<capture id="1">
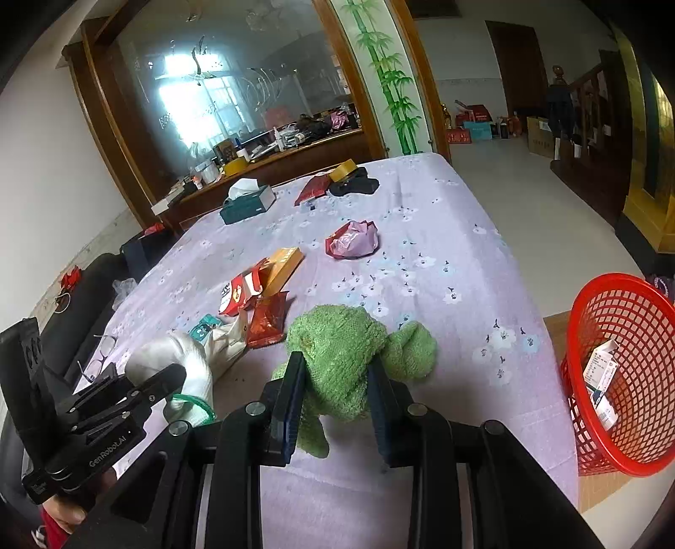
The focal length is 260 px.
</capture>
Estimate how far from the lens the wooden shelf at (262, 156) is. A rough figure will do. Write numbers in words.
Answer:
nine hundred fifty-four millimetres
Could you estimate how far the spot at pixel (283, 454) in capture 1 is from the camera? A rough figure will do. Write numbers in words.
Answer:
sixty-two millimetres
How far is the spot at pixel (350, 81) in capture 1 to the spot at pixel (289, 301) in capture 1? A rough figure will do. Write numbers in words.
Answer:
eight hundred thirty-one millimetres
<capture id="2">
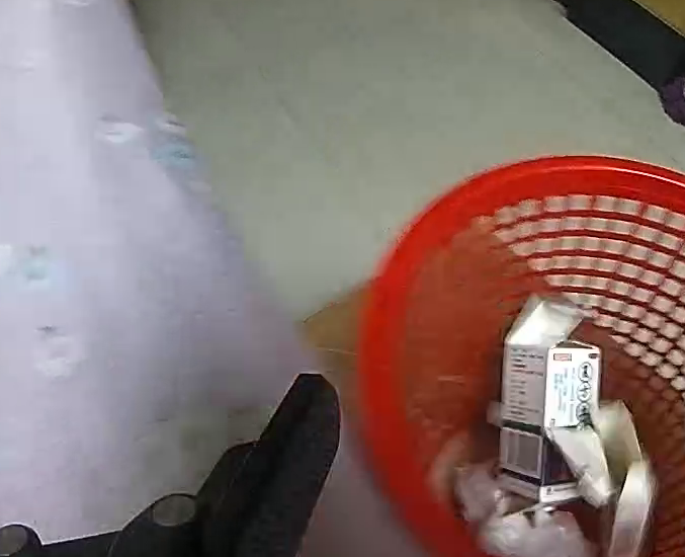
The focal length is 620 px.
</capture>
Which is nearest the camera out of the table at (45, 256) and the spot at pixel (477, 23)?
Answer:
the table at (45, 256)
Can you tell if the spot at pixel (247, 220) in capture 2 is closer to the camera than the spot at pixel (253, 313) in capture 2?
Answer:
no
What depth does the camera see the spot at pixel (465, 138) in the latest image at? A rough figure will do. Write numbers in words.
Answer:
one thousand five hundred twelve millimetres
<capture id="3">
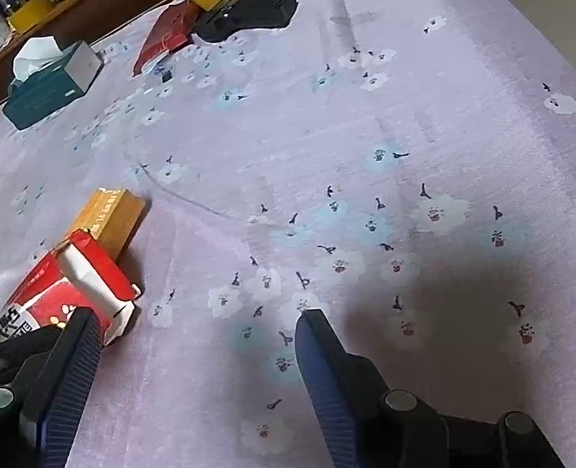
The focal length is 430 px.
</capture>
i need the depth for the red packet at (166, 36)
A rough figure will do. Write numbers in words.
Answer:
four hundred forty-nine millimetres
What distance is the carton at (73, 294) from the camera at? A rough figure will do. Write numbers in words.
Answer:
two hundred ten millimetres
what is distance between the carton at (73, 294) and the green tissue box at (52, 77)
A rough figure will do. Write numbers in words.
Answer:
four hundred eight millimetres
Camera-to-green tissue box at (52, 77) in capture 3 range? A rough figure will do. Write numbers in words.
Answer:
four hundred seventy-four millimetres
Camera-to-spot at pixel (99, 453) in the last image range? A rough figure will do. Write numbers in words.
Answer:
one hundred seventy-eight millimetres
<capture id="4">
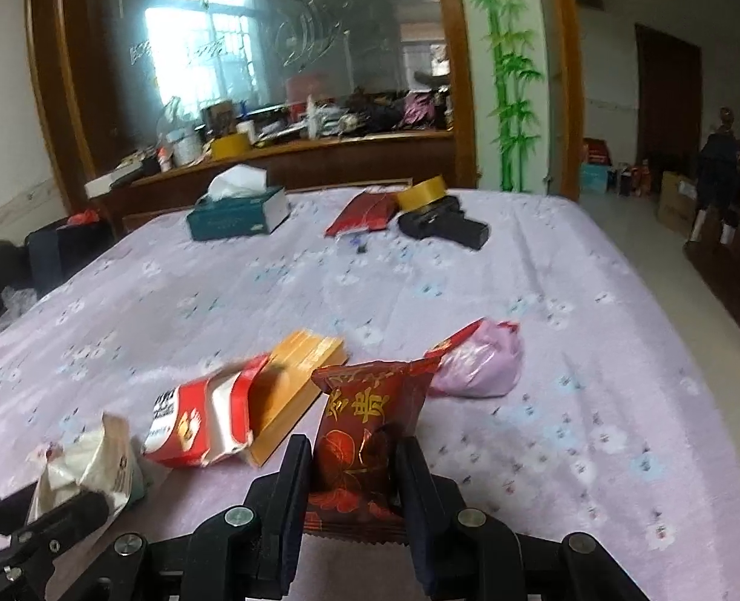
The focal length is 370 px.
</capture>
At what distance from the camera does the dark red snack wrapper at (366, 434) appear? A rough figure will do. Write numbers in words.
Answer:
one hundred eleven millimetres
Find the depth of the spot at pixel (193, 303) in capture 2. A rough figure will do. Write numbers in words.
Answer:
two hundred forty-six millimetres
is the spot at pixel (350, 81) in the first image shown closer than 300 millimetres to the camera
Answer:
no
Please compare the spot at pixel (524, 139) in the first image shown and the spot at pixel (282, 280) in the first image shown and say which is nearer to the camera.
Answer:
the spot at pixel (282, 280) in the first image shown
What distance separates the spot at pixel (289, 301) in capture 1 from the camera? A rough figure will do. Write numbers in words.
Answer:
three hundred forty-two millimetres
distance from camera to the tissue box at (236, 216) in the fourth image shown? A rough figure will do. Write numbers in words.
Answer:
five hundred twenty-five millimetres
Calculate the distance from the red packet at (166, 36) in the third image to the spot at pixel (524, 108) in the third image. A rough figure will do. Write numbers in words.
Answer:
four hundred four millimetres
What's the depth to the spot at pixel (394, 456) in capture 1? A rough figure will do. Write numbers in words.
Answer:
sixty-two millimetres
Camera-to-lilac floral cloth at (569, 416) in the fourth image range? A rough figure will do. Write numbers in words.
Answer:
two hundred four millimetres
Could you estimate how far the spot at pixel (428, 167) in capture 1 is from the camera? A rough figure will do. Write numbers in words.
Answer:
five hundred forty-six millimetres
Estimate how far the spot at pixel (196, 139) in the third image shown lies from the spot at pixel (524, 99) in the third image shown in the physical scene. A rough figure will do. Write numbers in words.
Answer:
two hundred thirty-four millimetres
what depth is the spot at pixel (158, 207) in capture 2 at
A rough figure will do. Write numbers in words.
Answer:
two hundred eighty millimetres
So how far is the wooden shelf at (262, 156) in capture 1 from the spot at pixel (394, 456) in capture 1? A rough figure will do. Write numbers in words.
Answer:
one thousand one hundred twenty-six millimetres
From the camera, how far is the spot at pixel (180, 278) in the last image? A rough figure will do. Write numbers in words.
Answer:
four hundred forty-six millimetres
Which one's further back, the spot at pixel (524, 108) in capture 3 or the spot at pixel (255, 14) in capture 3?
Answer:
the spot at pixel (255, 14) in capture 3
